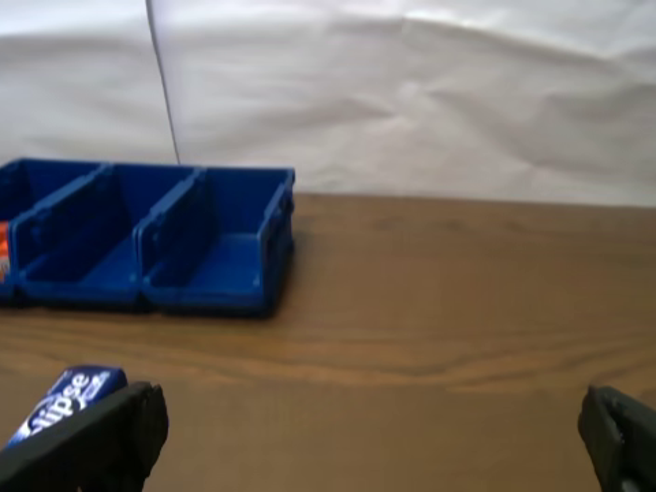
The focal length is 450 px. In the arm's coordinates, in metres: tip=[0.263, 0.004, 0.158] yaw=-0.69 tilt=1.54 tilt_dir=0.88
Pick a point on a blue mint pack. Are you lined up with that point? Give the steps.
Blue mint pack: at (86, 383)
Spot straight below the gripper: below the picture
Error right in the picture: about -0.182 m
Error up in the picture: about 0.125 m
Picture right, in the arm's axes = (cos(yaw), sin(yaw)) = (cos(-0.69), sin(-0.69)) = (0.771, -0.637)
Picture up, in the arm's axes = (-sin(yaw), cos(yaw)) = (0.637, 0.771)
Move = error right * picture right + error up * picture up = -0.182 * (0.771, -0.637) + 0.125 * (0.637, 0.771) = (-0.061, 0.212) m
Goal = tip + move = (0.263, 0.004) + (-0.061, 0.212) = (0.202, 0.216) m
Distance to move = sqrt((-0.061)^2 + 0.212^2) = 0.221 m
Lined up (within 0.02 m)? 0.221 >= 0.02, so no
